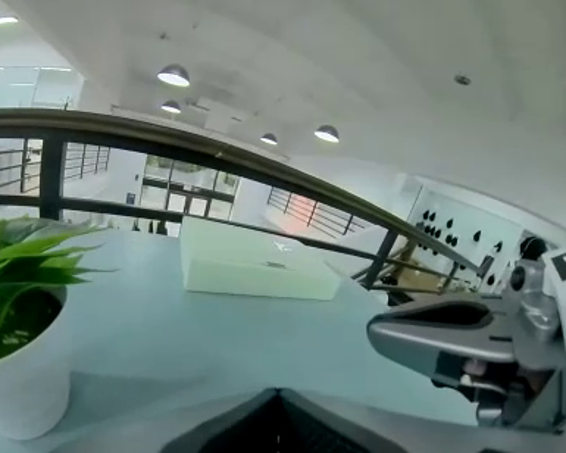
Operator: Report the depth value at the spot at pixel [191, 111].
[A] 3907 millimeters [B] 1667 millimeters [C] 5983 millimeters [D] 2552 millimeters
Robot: C
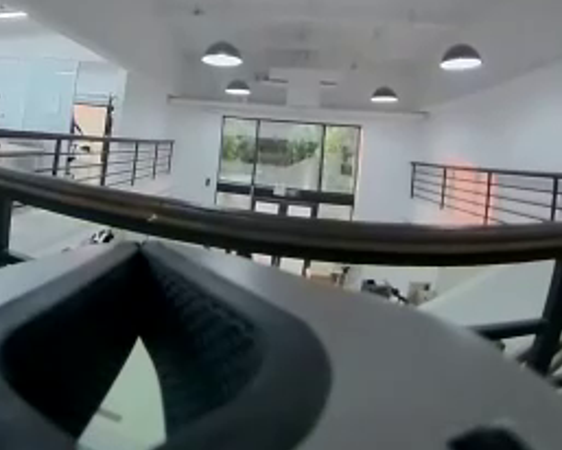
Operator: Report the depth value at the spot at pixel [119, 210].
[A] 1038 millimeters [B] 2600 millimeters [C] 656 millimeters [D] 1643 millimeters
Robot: C
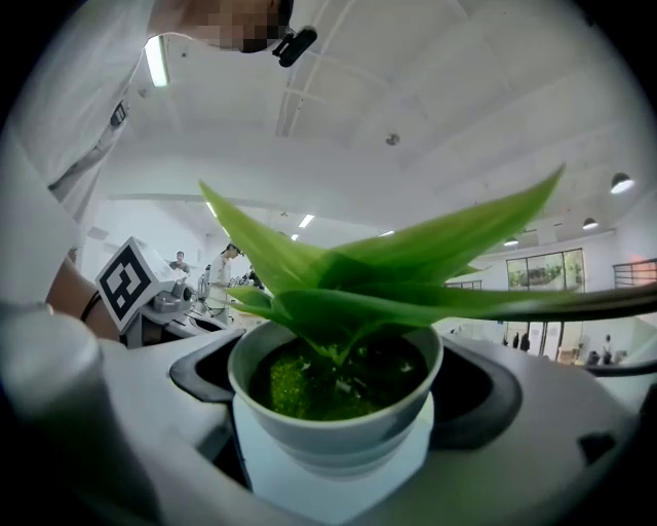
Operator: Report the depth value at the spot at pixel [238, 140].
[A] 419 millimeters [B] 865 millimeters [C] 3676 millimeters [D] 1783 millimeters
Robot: D
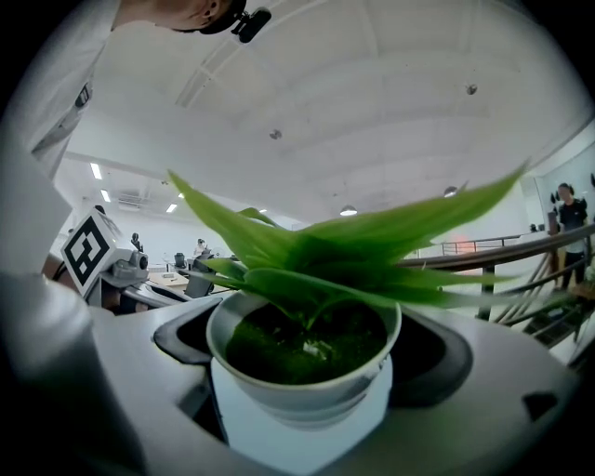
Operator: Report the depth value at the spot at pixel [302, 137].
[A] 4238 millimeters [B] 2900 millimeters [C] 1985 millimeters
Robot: B
